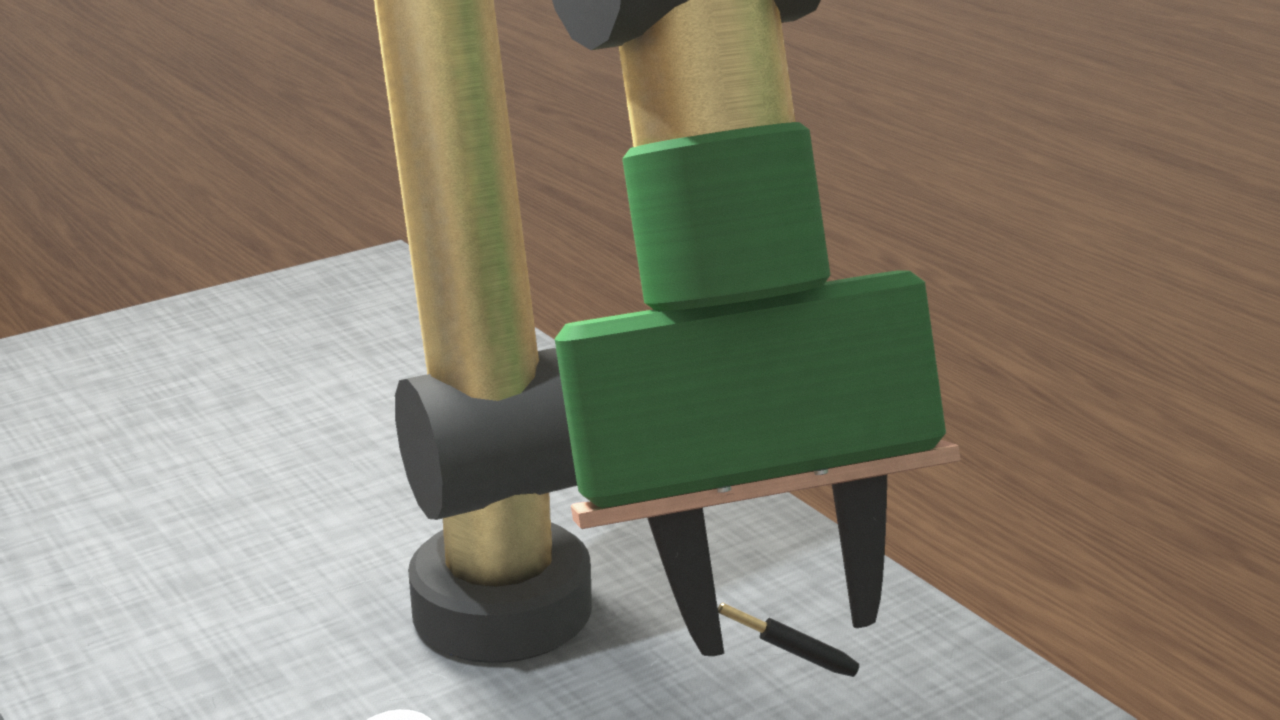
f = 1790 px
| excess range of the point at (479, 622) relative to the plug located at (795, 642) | 26.7 cm |
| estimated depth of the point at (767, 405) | 59.6 cm |
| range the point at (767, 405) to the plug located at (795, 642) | 8.4 cm |
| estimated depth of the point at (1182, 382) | 269.5 cm |
